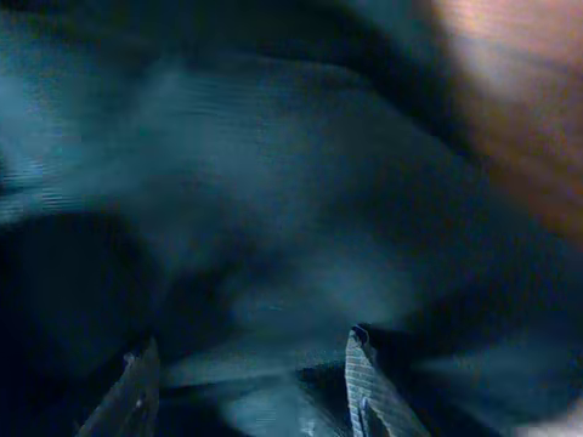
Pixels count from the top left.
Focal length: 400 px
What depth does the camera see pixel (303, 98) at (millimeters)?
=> 93
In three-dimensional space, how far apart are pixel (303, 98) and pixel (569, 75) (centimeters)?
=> 4.9
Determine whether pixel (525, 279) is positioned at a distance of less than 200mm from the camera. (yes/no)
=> Yes
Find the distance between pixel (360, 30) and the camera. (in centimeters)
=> 8.8
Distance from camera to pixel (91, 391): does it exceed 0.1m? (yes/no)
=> No
